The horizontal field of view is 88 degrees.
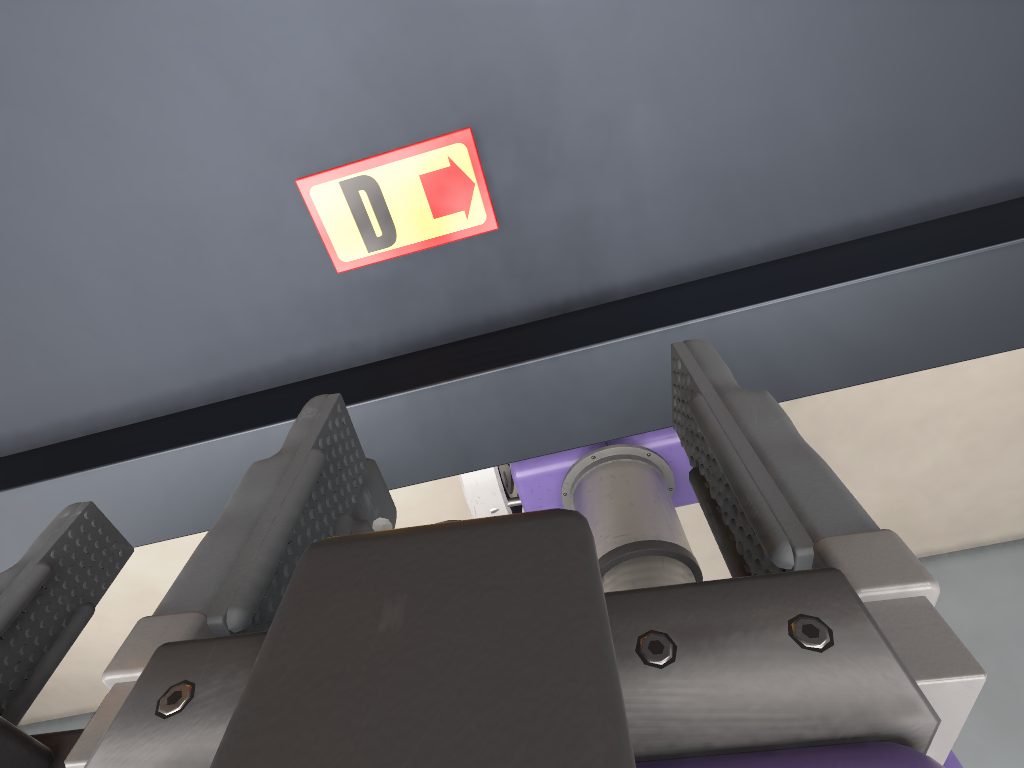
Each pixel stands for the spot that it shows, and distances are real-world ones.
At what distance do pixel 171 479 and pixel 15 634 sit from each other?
190 mm

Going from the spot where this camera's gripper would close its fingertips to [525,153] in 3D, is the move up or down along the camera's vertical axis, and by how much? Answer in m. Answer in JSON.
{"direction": "up", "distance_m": 0.132}

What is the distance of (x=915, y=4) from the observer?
25.6 centimetres

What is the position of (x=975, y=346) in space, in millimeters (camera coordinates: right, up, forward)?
(262, 21, 299)

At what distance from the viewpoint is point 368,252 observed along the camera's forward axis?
1.012 ft

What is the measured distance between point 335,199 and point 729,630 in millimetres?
291

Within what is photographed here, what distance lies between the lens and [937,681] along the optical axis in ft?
0.211

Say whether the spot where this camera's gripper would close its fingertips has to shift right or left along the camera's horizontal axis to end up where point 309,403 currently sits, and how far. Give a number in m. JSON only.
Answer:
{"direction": "left", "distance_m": 0.057}

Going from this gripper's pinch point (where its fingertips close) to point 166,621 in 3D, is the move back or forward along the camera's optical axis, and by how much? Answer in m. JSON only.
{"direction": "back", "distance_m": 0.069}

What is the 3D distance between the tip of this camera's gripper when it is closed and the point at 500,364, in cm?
14.4

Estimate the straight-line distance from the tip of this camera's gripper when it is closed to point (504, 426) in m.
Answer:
0.163

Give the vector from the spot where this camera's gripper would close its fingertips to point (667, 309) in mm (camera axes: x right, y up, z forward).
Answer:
(90, 50, 145)

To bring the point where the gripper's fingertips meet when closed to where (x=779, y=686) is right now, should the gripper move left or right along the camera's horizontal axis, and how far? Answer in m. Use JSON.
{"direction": "right", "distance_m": 0.030}

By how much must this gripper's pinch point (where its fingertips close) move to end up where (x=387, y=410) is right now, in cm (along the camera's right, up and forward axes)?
(-7.3, -0.8, 15.3)

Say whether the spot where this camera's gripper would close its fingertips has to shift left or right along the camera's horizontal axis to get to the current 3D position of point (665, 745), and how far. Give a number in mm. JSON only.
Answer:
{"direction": "right", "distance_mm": 16}

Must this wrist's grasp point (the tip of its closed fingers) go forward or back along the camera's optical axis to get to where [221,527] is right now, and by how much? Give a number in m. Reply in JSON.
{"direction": "back", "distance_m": 0.048}

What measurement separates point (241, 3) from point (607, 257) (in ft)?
0.729

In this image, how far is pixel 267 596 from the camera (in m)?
0.103

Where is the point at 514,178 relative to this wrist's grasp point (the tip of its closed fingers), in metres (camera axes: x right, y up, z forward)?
(0.002, 0.121, 0.135)

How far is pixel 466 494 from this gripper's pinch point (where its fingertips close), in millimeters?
819
